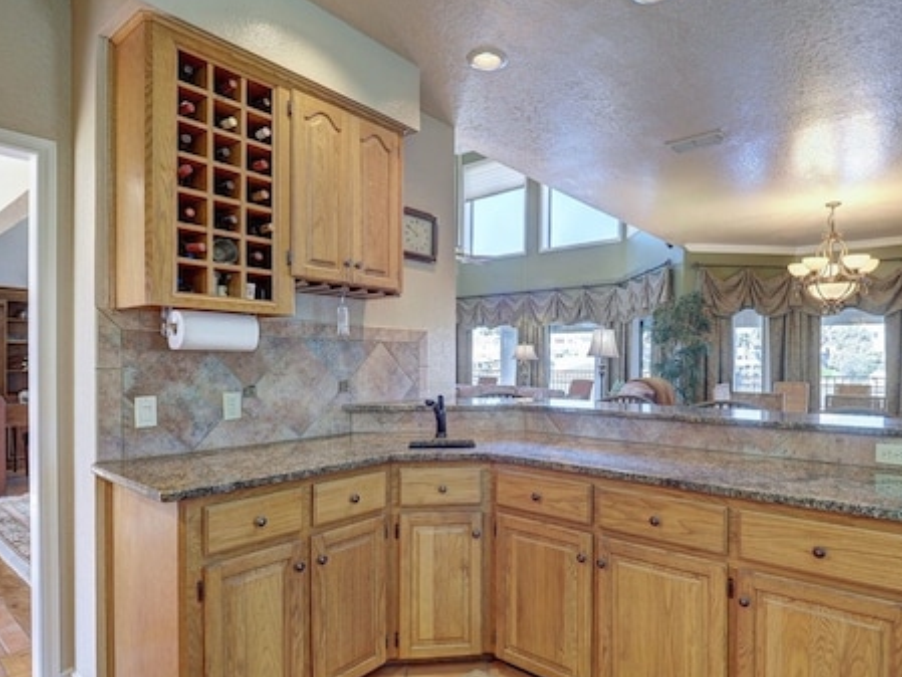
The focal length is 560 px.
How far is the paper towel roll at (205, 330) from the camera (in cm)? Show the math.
Opposite edges: (163, 329), (260, 337)
True size ≈ 34.8 cm
Size in the image = √((260 - 163)² + (337 - 329)²) = 97 px
Depth = focal length · true size / size in the image = 560 · 34.8 / 97 = 200.9 cm
